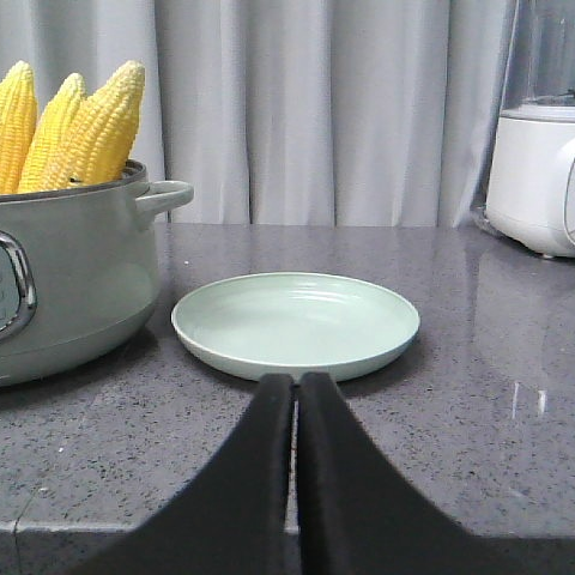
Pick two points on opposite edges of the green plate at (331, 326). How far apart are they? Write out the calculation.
Physical size ≈ 18.4 cm
Edges: (171, 324), (418, 328)
Size in pixels = sqrt((418 - 171)^2 + (328 - 324)^2) = 247 px
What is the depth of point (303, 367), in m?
0.38
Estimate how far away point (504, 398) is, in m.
0.41
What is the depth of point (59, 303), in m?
0.38
